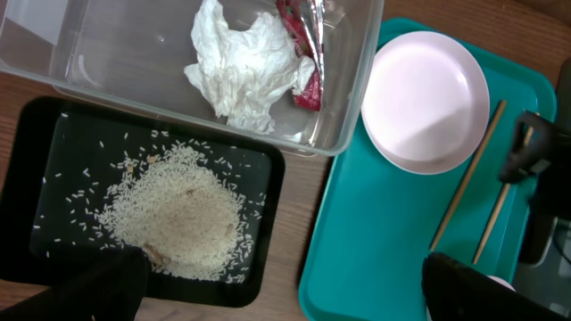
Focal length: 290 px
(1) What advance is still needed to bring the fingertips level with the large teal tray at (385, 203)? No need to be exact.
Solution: 10 inches
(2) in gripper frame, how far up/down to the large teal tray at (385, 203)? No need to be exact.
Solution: 6 inches down
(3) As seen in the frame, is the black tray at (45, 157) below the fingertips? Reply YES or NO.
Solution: NO
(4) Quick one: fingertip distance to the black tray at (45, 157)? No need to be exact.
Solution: 14 inches
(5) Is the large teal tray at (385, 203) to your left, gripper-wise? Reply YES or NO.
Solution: NO
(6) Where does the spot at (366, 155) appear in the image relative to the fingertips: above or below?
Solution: above
